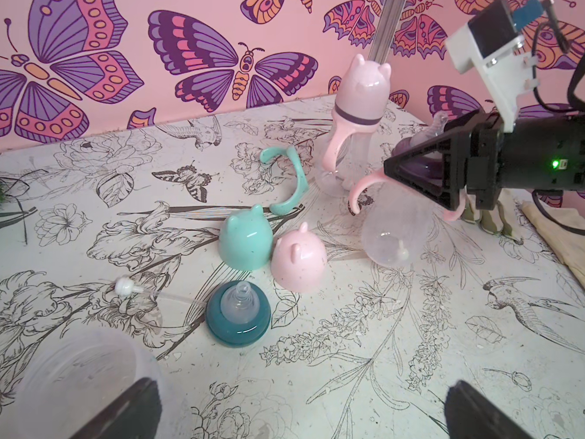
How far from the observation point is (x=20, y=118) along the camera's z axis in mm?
450

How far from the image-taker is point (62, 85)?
1.495ft

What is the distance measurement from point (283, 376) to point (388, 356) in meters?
0.12

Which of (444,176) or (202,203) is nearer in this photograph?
(444,176)

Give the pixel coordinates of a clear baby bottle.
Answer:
(394, 235)

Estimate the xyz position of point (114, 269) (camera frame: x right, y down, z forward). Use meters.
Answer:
(-0.197, 0.052, 0.334)

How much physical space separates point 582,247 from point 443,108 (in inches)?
16.12

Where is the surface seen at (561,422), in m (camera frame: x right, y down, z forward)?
(0.281, 0.199, 0.289)

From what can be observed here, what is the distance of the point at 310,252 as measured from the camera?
0.33 meters

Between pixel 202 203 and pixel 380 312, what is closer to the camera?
pixel 380 312

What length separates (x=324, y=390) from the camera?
279mm

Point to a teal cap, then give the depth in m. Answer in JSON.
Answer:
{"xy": [246, 241], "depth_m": 0.340}

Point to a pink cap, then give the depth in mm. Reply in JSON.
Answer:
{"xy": [298, 259], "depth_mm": 330}

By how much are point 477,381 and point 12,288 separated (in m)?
0.49

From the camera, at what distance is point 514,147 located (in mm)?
238

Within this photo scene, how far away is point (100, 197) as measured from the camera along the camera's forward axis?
0.40 metres

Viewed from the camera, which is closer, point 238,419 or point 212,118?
point 238,419

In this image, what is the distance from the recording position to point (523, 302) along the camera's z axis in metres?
0.39

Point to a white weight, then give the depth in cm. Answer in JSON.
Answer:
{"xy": [123, 286], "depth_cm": 30.6}

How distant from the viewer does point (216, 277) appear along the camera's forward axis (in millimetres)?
347

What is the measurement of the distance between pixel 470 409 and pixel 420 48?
2.763 feet

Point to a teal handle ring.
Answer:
(302,185)
